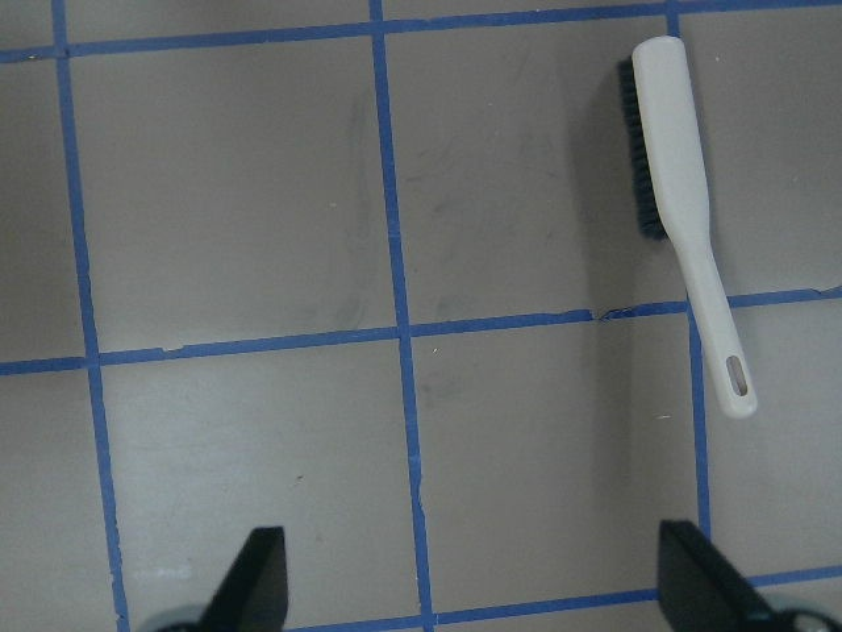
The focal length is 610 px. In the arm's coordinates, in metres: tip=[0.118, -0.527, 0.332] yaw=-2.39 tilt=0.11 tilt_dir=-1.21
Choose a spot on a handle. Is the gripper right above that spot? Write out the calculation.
Handle: at (726, 362)
Going straight down, the gripper lands at: (423, 392)
Error right in the picture: about 0.208 m
Error up in the picture: about 0.026 m
Picture right, in the arm's axes = (cos(yaw), sin(yaw)) = (cos(-2.39), sin(-2.39)) = (-0.731, -0.683)
Picture up, in the arm's axes = (-sin(yaw), cos(yaw)) = (0.683, -0.731)
Move = error right * picture right + error up * picture up = 0.208 * (-0.731, -0.683) + 0.026 * (0.683, -0.731) = (-0.134, -0.161) m
Target = tip + move = (0.118, -0.527) + (-0.134, -0.161) = (-0.016, -0.688) m
Length of the move = sqrt((-0.134)^2 + (-0.161)^2) = 0.209 m
Lined up (within 0.02 m)? 0.209 >= 0.02, so no
